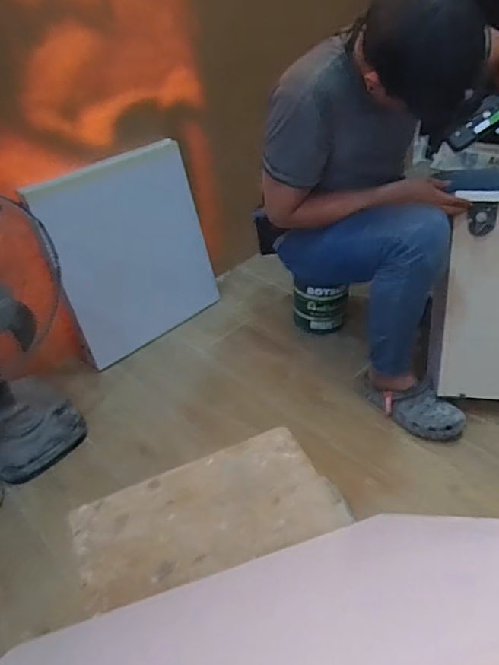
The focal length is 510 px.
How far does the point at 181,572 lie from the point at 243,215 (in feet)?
4.314

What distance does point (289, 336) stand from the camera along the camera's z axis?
4.995 feet

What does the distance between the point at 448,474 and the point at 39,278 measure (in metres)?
1.032

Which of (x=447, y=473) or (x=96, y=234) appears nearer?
(x=447, y=473)

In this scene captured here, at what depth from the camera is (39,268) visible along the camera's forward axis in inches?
45.87

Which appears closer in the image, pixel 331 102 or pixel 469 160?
pixel 331 102

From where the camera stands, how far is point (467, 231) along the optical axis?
3.802ft

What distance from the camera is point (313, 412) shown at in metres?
1.296

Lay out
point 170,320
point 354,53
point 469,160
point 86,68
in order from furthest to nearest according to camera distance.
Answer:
point 469,160 → point 170,320 → point 86,68 → point 354,53

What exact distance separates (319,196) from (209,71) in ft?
2.221

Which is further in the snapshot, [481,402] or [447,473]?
[481,402]

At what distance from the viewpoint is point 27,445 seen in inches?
46.00

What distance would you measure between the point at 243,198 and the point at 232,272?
0.254 meters

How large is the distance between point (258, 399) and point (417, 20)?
0.880m

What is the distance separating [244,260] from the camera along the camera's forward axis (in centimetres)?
180.1

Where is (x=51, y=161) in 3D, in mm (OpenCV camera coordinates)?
(-500, -431, 1283)

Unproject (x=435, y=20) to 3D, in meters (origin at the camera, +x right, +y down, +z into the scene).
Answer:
(0.276, -0.463, 0.754)

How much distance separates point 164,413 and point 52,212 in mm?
544

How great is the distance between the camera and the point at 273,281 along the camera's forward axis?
1.876 metres

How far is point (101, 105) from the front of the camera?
132.1 centimetres

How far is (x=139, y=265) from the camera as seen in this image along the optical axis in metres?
1.489

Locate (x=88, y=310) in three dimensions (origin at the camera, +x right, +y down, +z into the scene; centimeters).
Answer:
(-43.3, -5.8, 136.9)

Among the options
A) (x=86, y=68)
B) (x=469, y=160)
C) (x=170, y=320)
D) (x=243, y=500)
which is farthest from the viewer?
(x=469, y=160)
